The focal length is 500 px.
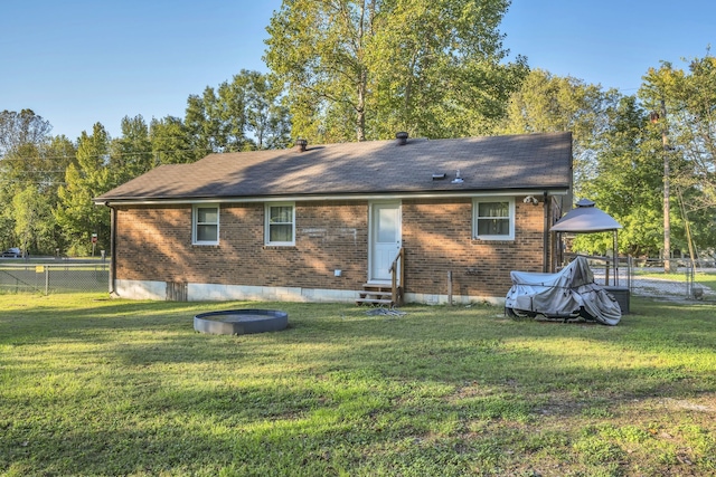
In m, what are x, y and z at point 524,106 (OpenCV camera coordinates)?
(12.12, -9.63, 36.28)

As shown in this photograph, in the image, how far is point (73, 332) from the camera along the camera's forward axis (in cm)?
810

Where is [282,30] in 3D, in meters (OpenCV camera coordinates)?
(-3.59, -9.88, 23.61)

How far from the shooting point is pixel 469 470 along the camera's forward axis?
10.1 feet

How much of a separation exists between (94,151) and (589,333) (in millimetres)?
43996

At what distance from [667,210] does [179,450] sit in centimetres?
3175

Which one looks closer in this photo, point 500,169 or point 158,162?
point 500,169

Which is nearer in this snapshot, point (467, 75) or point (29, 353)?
point (29, 353)

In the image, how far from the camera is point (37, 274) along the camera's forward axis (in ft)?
71.9

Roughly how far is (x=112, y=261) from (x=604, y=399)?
13.6 meters

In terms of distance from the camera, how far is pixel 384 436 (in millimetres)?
3619

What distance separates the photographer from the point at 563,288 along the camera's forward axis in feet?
29.4

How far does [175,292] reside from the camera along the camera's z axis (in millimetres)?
13688

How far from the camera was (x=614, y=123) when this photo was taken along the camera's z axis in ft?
112

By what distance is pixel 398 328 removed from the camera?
27.3ft

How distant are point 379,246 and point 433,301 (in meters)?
1.83

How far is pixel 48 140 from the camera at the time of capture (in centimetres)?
5266

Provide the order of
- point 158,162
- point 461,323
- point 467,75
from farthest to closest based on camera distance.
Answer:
point 158,162, point 467,75, point 461,323

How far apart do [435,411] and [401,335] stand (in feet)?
11.6

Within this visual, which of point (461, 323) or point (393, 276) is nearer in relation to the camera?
point (461, 323)

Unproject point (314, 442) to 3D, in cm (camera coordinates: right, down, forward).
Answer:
(-30, 144, 349)

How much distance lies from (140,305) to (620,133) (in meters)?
32.3

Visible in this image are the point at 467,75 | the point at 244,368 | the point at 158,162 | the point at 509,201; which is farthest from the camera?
the point at 158,162
